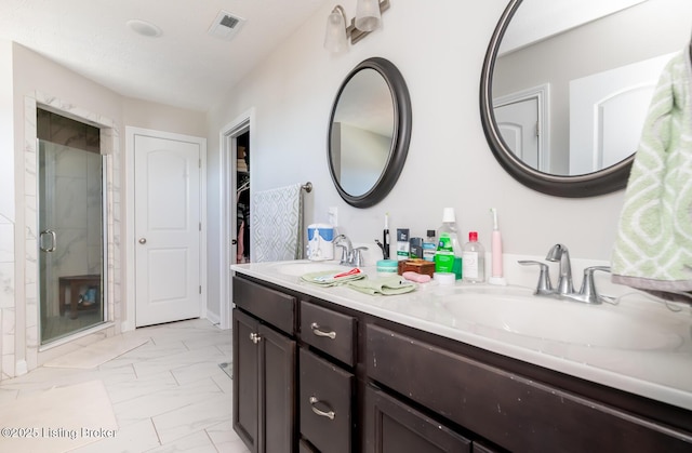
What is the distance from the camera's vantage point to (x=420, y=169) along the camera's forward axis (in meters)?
1.36

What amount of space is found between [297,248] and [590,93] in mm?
1550

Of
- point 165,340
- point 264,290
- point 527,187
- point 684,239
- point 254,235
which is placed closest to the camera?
point 684,239

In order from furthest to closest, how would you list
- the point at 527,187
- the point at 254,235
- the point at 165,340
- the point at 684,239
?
the point at 165,340, the point at 254,235, the point at 527,187, the point at 684,239

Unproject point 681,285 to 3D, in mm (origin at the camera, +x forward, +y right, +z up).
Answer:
(499, 500, -88)

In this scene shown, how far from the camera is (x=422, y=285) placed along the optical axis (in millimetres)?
1044

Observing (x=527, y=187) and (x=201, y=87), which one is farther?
(x=201, y=87)

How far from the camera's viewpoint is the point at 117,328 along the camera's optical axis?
3334 millimetres

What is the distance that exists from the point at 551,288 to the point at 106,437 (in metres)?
2.12

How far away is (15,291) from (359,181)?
2.65 meters

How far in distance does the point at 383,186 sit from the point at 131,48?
7.42 ft

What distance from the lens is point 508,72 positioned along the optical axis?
1.08m

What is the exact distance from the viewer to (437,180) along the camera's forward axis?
1292mm

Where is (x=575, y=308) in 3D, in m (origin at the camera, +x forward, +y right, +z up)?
(0.82, 0.56, -0.20)

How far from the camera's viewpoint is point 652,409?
0.41 metres

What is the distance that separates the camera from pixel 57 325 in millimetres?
2912

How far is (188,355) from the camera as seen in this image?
2758mm

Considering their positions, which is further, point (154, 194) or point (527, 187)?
point (154, 194)

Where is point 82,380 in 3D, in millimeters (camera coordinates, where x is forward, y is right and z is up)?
(2328, -1828, -1066)

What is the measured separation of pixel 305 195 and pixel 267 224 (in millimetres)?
428

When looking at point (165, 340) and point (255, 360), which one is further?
point (165, 340)

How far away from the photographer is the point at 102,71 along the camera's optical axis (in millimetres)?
2846

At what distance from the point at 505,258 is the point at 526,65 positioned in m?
0.61
